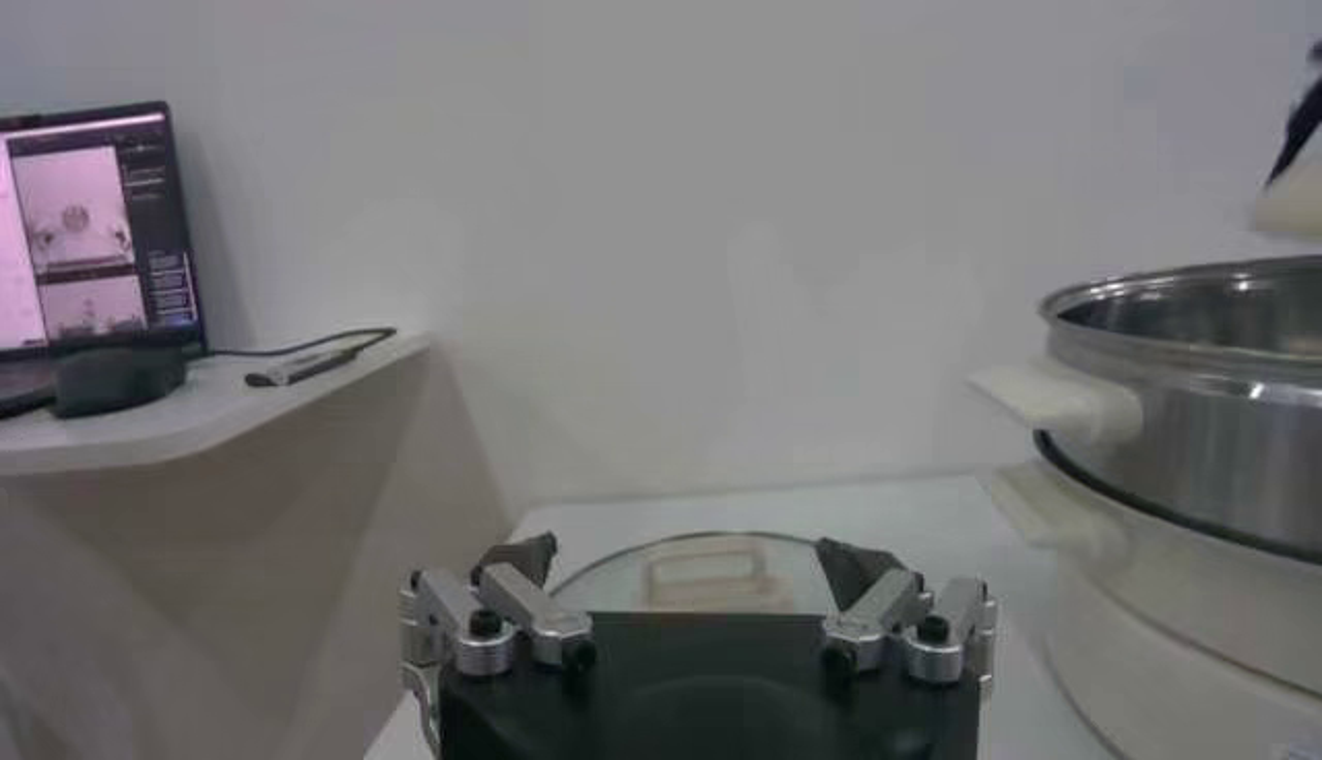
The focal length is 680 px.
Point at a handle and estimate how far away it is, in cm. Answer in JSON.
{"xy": [1071, 405], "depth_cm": 28.9}
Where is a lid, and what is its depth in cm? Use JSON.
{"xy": [676, 589], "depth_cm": 46.7}
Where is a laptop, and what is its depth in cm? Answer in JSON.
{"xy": [98, 275], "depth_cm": 68.7}
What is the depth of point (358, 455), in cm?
75.2
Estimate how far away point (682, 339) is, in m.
0.689
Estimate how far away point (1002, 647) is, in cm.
42.7
